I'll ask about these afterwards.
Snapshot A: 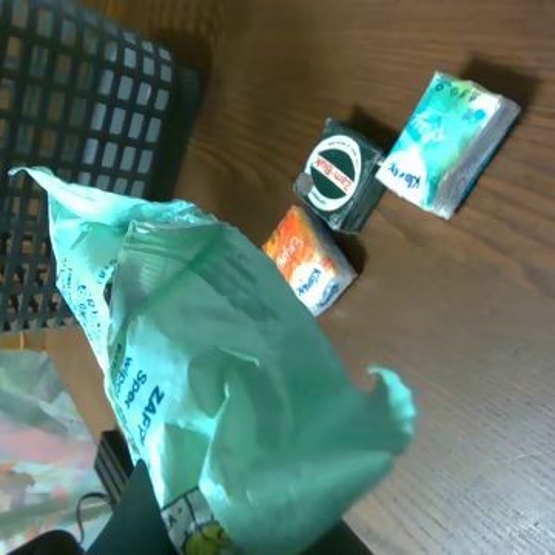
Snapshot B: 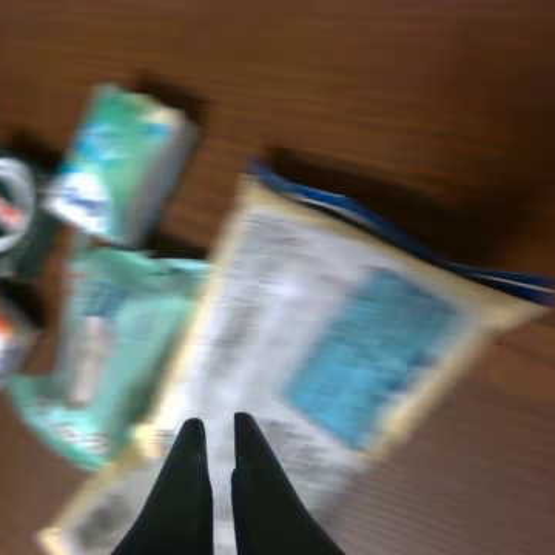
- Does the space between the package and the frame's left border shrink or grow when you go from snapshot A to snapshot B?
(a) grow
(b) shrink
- (b) shrink
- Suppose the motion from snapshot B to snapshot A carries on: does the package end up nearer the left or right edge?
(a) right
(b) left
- (a) right
